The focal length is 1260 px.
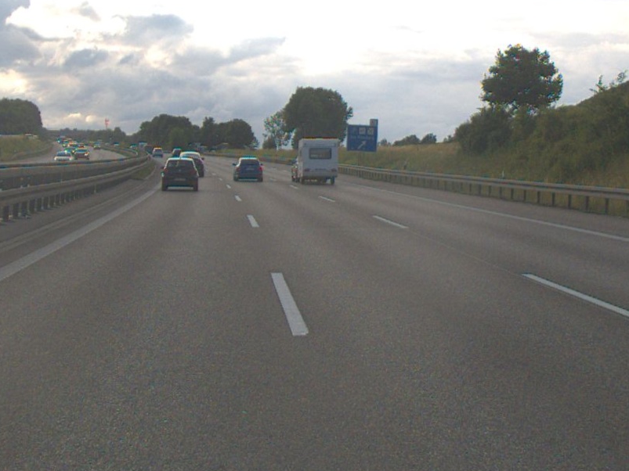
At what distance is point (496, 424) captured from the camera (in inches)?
292

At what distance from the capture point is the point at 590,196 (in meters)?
44.1

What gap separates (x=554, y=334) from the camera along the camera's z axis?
36.9 feet

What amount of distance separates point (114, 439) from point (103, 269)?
10.5m

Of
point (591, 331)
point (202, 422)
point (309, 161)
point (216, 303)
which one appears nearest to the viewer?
point (202, 422)

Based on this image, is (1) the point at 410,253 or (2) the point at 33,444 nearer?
(2) the point at 33,444

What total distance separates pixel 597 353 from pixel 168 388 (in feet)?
12.0

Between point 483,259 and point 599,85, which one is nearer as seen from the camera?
point 483,259

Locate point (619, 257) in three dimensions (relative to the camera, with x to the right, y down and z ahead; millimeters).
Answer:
(4808, 326, 20104)

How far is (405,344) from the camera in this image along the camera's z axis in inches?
413

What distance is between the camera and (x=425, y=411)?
25.4ft

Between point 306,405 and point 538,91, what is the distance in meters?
71.8

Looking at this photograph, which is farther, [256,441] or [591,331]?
[591,331]

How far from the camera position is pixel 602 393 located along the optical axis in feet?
27.7

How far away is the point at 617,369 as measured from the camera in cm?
940

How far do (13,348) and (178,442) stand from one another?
3649 mm

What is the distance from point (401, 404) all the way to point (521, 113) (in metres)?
68.5

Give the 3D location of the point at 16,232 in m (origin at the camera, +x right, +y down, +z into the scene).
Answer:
(-5.79, -0.05, 24.50)

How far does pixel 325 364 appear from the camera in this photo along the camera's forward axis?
9475 millimetres

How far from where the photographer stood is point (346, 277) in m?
16.3

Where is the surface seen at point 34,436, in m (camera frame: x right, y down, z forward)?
(-1.53, 1.04, 6.95)

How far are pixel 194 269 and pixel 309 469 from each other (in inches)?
439

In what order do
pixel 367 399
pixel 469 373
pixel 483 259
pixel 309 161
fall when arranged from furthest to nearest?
pixel 309 161 → pixel 483 259 → pixel 469 373 → pixel 367 399
